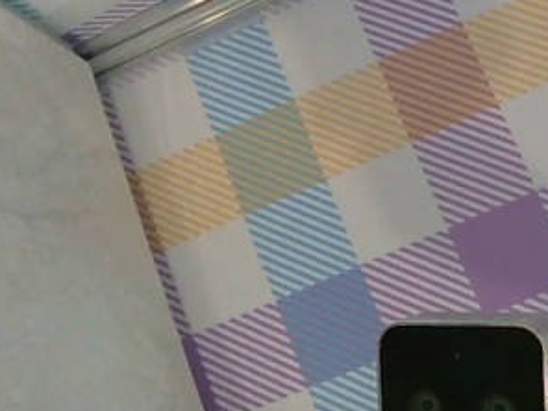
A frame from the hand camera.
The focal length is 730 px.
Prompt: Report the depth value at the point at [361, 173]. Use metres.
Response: 0.692 metres

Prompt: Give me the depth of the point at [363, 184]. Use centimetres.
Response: 69.0 centimetres

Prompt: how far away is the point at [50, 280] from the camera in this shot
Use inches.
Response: 20.0 inches

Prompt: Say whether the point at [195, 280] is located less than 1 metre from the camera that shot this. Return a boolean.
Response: true

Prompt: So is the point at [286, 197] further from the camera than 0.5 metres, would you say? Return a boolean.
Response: true

